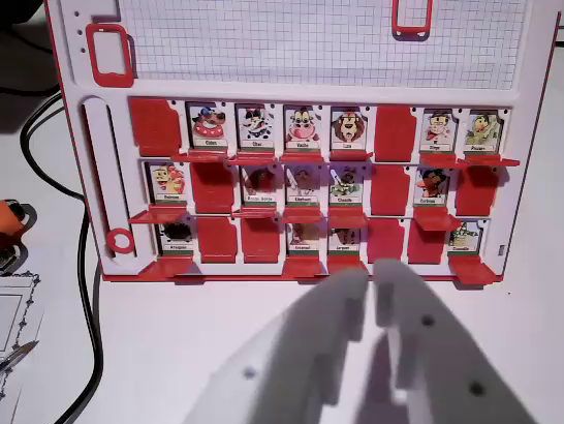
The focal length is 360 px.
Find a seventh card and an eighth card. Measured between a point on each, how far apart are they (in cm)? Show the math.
Seventh card: pixel (440, 129), depth: about 24.9 cm
Eighth card: pixel (482, 129), depth: about 25.0 cm
Offset in the image plane: about 3.0 cm
Depth offset = 25.0 - 24.9 = 0.1 cm
Total distance = sqrt(offset in the image plane^2 + depth offset^2) = sqrt(3.0^2 + 0.1^2) = 3.0 cm
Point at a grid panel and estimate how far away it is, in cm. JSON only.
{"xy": [310, 41], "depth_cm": 22.2}
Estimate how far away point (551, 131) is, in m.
0.367
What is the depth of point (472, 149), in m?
0.255
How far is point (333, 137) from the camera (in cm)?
24.8
